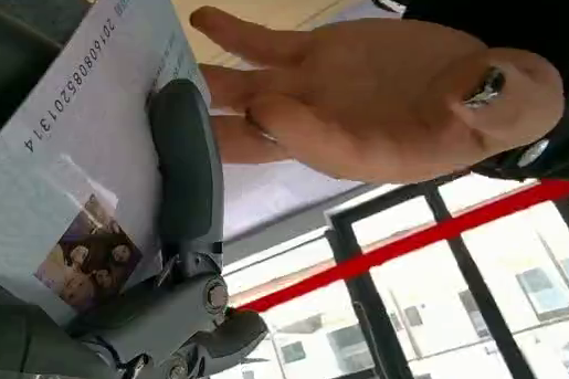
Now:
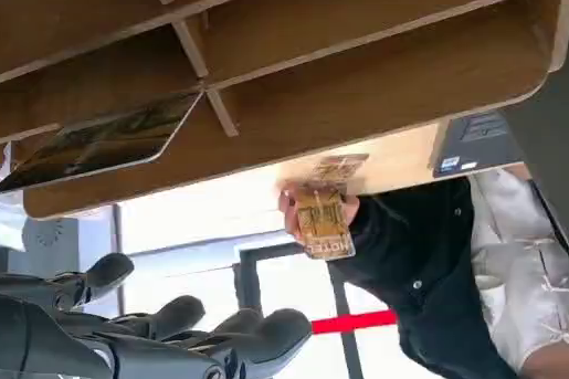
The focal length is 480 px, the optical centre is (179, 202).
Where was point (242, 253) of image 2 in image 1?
[334, 219]
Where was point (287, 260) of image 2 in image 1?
[384, 214]
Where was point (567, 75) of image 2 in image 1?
out of view
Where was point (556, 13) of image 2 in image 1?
out of view
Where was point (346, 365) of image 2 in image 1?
[479, 310]
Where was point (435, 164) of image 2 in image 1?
out of view
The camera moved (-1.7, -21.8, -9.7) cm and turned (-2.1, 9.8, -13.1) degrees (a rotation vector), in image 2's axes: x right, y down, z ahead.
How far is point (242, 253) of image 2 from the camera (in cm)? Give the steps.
In image 1: (334, 219)
Lens distortion: small
With the camera's turn undone = (334, 219) rotated by (2.1, -9.8, 13.1) degrees = (242, 225)
Shift in y = 225 - 253 = -28 px
Pixels from centre = 225 - 202 = 23 px
Depth = (focal length * move down - pixels from centre * move ahead) / shift = (480 * (-21.8) - 23 * (-9.7)) / (-28) = (-10464 - (-223.1)) / (-28) = -10240.9 / (-28) = 365.7 cm
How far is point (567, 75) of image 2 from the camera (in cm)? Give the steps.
In image 1: out of view, so can't triangulate
Depth by eye: about 30.5 cm
